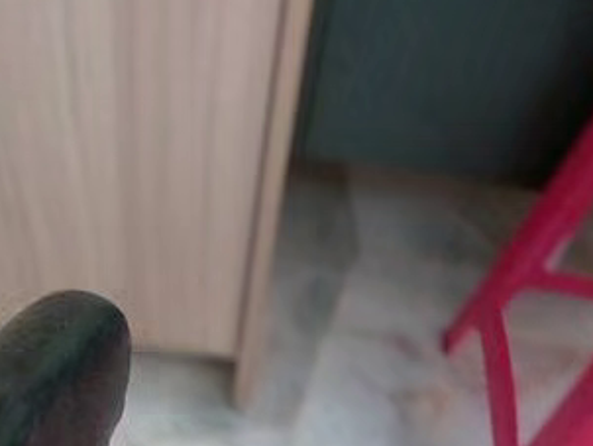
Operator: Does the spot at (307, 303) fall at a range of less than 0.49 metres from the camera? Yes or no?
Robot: no
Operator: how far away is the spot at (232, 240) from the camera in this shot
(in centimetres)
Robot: 66.2 centimetres
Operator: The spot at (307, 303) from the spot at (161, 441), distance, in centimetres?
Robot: 25.2 centimetres
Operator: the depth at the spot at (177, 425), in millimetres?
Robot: 814 millimetres
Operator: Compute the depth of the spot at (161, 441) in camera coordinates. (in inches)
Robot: 31.4 inches
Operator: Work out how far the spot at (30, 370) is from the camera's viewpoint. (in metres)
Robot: 0.080 metres
